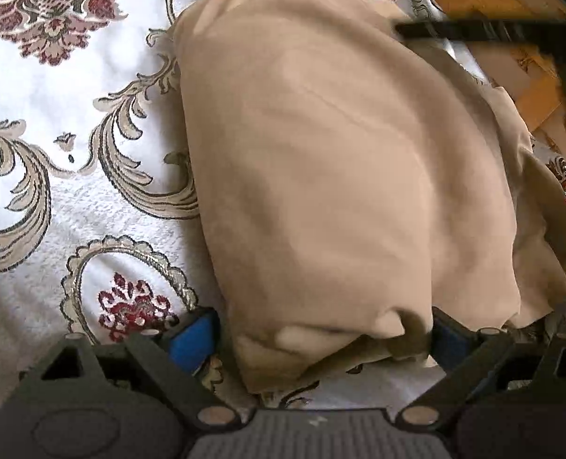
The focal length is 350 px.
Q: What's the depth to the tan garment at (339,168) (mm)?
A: 129 millimetres or so.
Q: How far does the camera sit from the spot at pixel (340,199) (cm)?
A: 12.7 centimetres or so.
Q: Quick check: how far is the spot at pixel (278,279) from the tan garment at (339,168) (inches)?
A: Looks like 1.9 inches.
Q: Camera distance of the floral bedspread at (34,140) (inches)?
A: Approximately 6.2 inches.
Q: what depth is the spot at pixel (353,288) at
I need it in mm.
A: Close to 118 millimetres.
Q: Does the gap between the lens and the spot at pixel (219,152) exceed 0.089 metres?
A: yes
